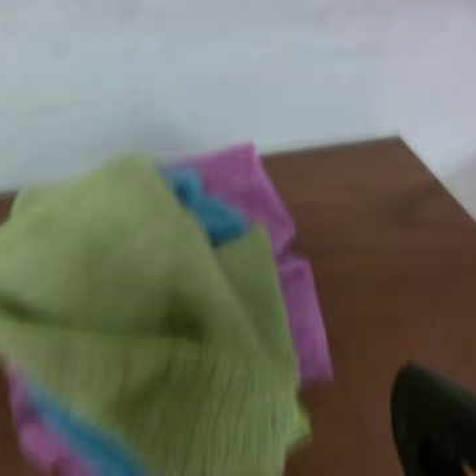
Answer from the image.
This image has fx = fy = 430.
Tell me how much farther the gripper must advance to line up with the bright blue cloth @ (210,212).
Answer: 17cm from the fingertips.
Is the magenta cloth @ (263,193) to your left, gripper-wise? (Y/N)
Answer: N.
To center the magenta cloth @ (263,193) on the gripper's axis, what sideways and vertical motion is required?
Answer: You'd move 6cm right and 4cm down.
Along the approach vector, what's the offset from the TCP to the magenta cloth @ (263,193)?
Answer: 25cm or so.
